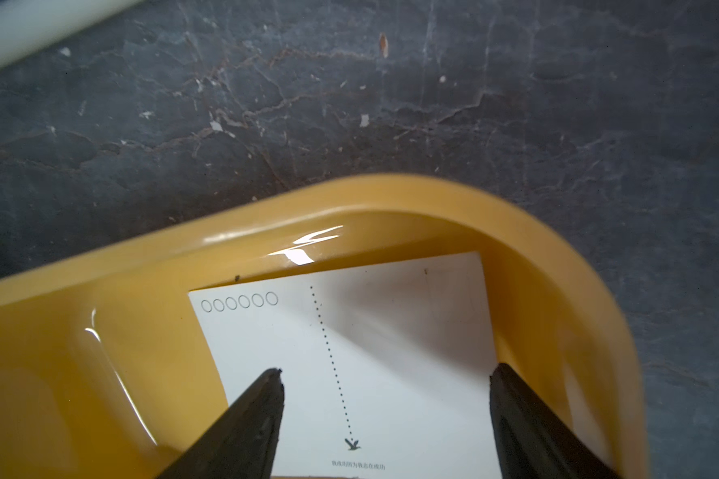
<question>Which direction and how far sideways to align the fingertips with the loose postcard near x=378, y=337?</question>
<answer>3 mm to the left</answer>
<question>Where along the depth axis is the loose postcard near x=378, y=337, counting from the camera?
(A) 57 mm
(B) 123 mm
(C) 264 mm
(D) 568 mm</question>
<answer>(B) 123 mm</answer>
